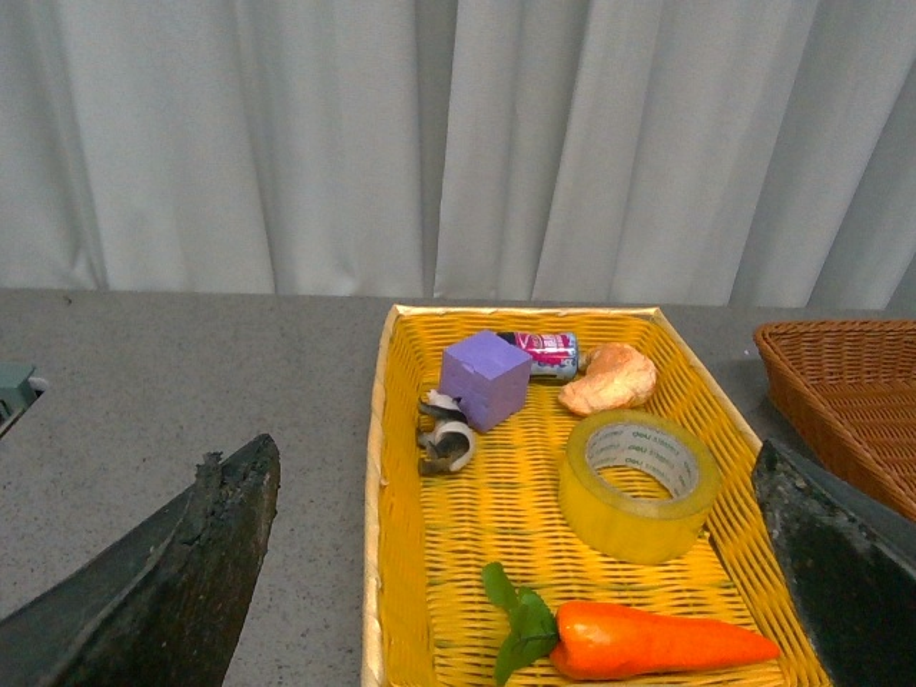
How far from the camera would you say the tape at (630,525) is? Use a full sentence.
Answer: Along the camera's viewing axis, the tape at (630,525) is 38.3 centimetres out.
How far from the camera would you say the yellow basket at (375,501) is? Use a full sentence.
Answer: Along the camera's viewing axis, the yellow basket at (375,501) is 35.1 centimetres out.
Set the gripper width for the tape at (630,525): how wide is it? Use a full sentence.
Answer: Side to side, the width of the tape at (630,525) is about 10.3 centimetres.
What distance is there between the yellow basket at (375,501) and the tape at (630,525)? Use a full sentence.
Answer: As the crow flies, the yellow basket at (375,501) to the tape at (630,525) is 17.1 centimetres.
